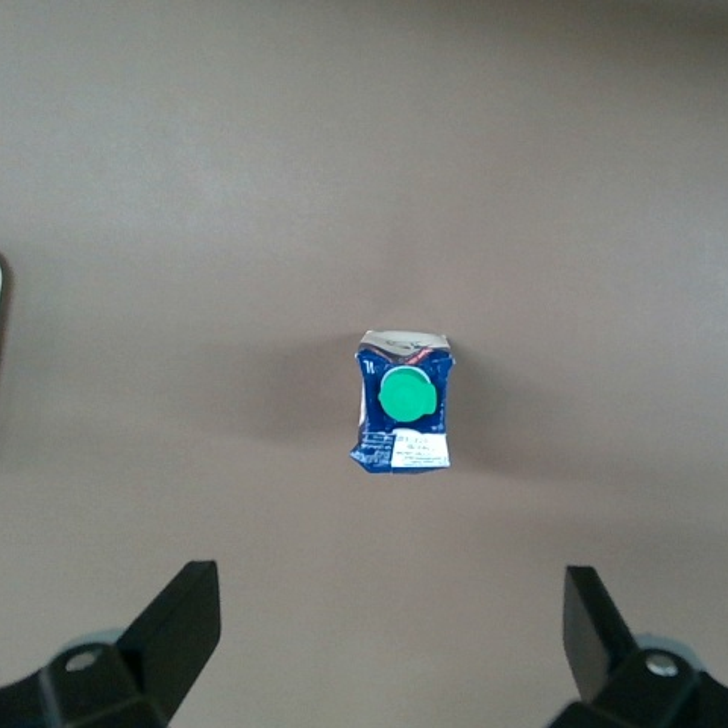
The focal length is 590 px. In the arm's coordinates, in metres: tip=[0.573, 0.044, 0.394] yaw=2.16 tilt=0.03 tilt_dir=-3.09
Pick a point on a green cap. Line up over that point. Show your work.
Green cap: pixel (407, 395)
Where the gripper would land: (410, 435)
Error right in the image ~ -0.001 m
Error up in the image ~ 0.025 m
Image right, in the arm's axes = (cos(yaw), sin(yaw)) = (cos(2.16), sin(2.16)) = (-0.556, 0.831)
Image up, in the arm's axes = (-sin(yaw), cos(yaw)) = (-0.831, -0.556)
Move = error right * image right + error up * image up = -0.001 * (-0.556, 0.831) + 0.025 * (-0.831, -0.556) = (-0.020, -0.015) m
New position = tip + move = (0.573, 0.044) + (-0.020, -0.015) = (0.553, 0.029) m
Distance to move = sqrt((-0.020)**2 + (-0.015)**2) = 0.025 m
Lined up already (within 0.02 m)? 0.025 >= 0.02, so no
